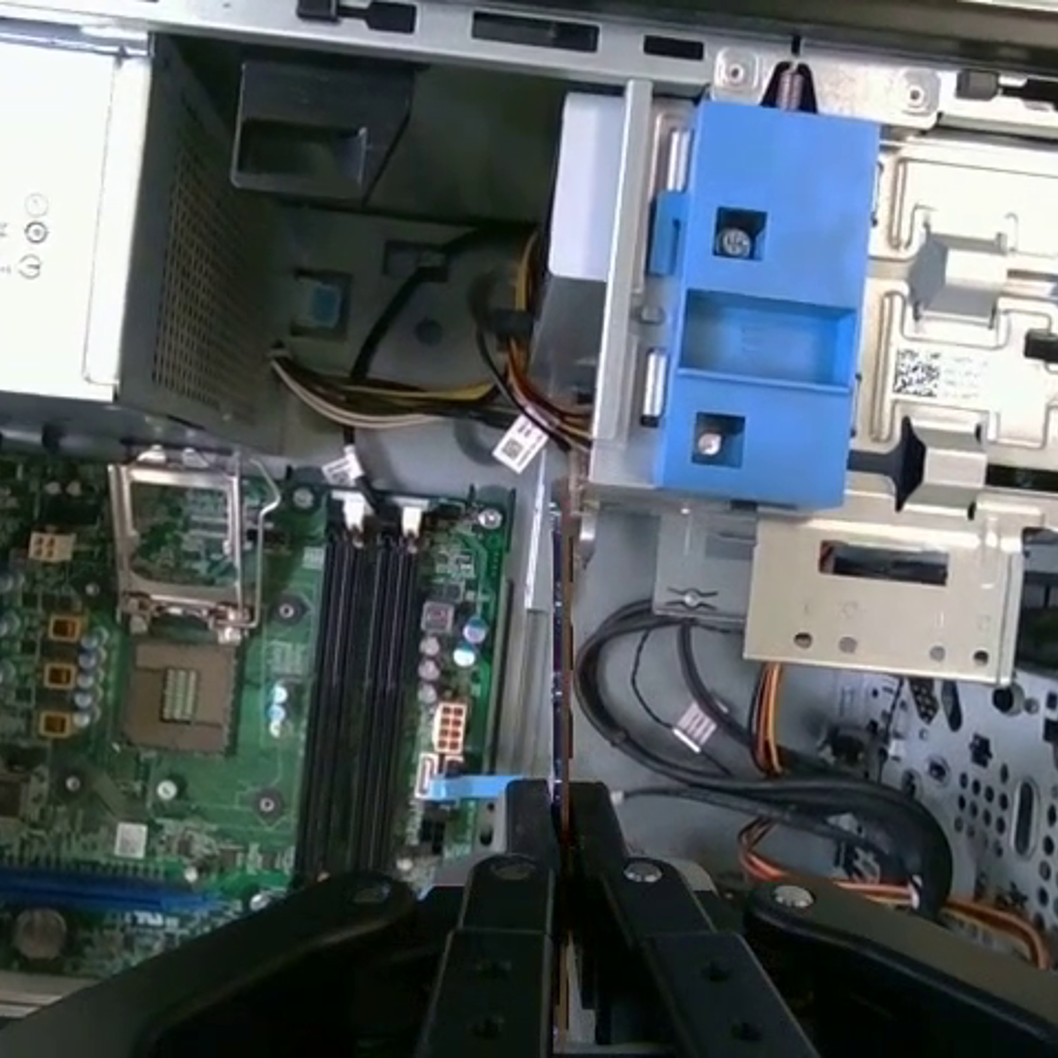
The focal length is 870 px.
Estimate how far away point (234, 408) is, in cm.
28.0
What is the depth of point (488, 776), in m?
0.32
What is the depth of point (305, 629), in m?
0.33
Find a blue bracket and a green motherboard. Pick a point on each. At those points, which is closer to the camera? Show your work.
Blue bracket: at (759, 243), depth ≈ 18.3 cm
Green motherboard: at (98, 776), depth ≈ 33.2 cm
Depths: 18.3 < 33.2
Answer: blue bracket
